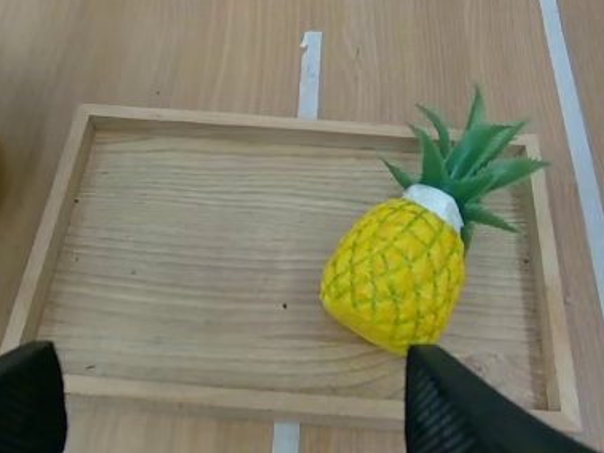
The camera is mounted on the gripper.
[request] The spot at (80, 21) vs the spot at (131, 263), which is nearer the lens?
[reply] The spot at (131, 263).
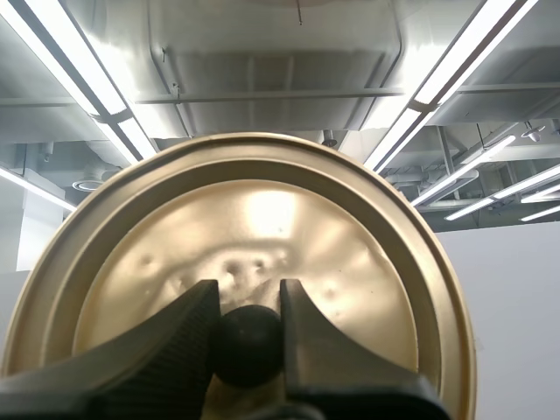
[request] The spot at (296, 39) vs the spot at (32, 89), which is nearer the lens?
[reply] The spot at (296, 39).
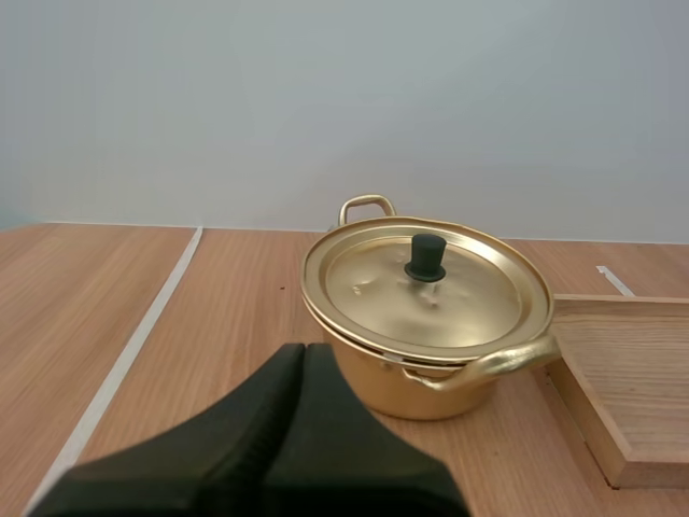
[request] The spot at (261, 205) vs the spot at (369, 320), which is nearer the lens?
[reply] The spot at (369, 320).
